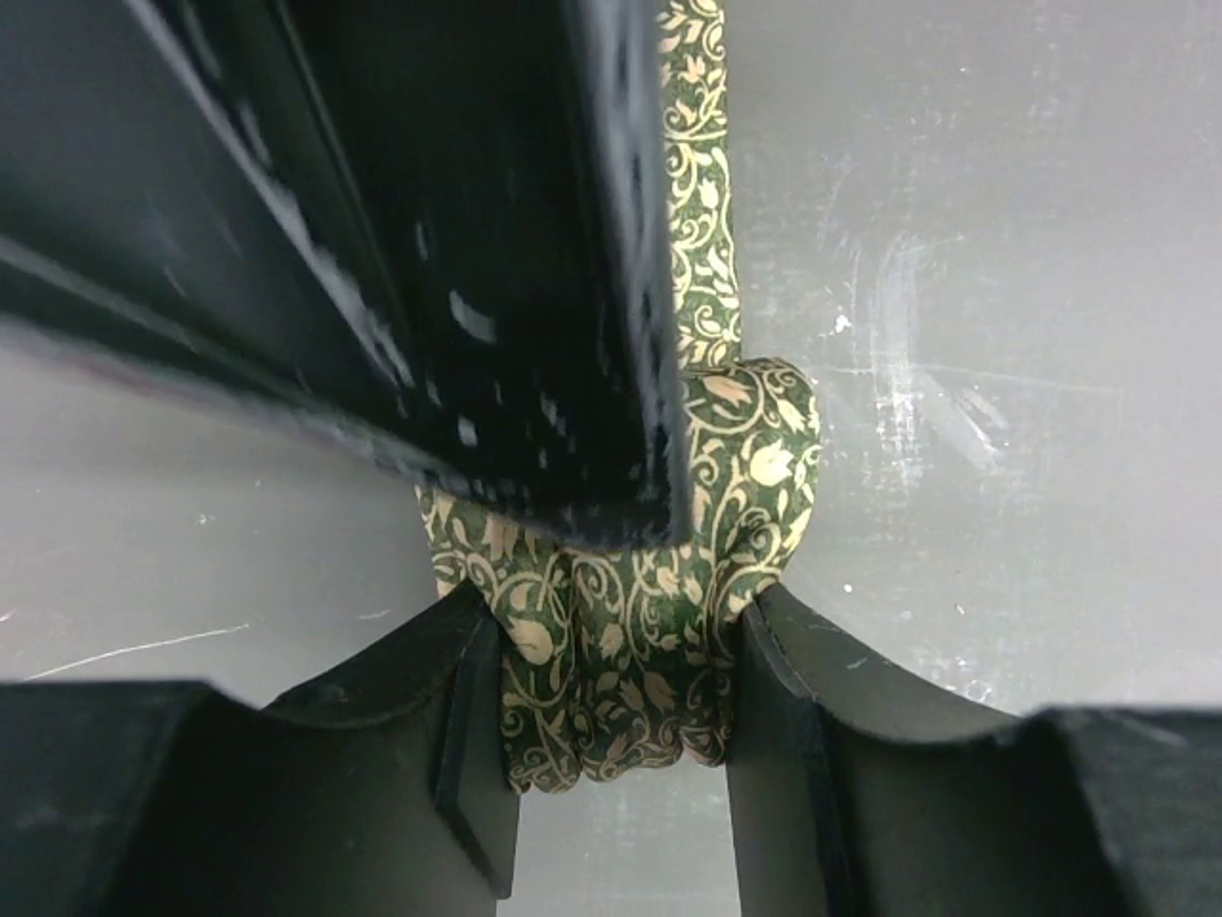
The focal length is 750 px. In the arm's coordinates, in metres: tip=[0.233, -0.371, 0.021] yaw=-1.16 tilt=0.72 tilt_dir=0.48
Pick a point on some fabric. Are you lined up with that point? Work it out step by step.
Fabric: at (617, 669)
Going straight down, the gripper lands at: (625, 555)
Error right in the image ≈ 0.002 m
Error up in the image ≈ -0.003 m
Image right, in the arm's axes = (cos(yaw), sin(yaw)) = (cos(-1.16), sin(-1.16)) = (0.399, -0.917)
Image up, in the arm's axes = (-sin(yaw), cos(yaw)) = (0.917, 0.399)
Move = error right × image right + error up × image up = 0.002 × (0.399, -0.917) + (-0.003) × (0.917, 0.399) = (-0.002, -0.003) m
Target = tip + move = (0.233, -0.371) + (-0.002, -0.003) = (0.231, -0.374) m
Distance to move = √((-0.002)² + (-0.003)²) = 0.004 m
Lined up (within 0.02 m)? 0.004 < 0.02, so yes
